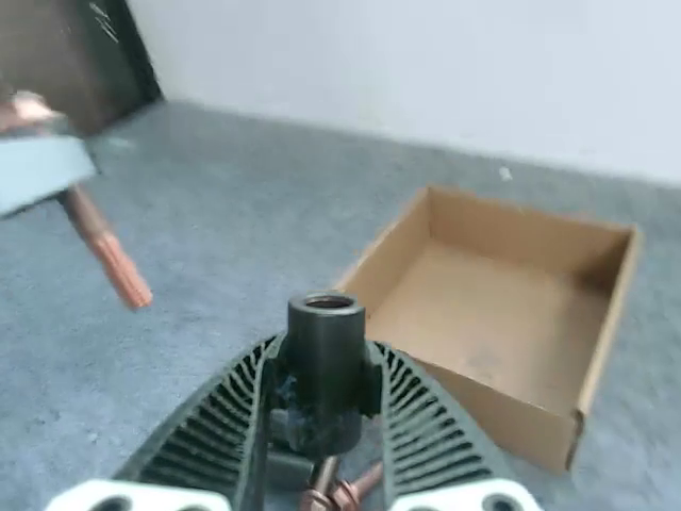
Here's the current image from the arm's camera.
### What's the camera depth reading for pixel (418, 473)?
8.1 cm

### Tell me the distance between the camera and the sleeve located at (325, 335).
10.9 cm

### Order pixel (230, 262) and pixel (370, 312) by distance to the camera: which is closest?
pixel (370, 312)

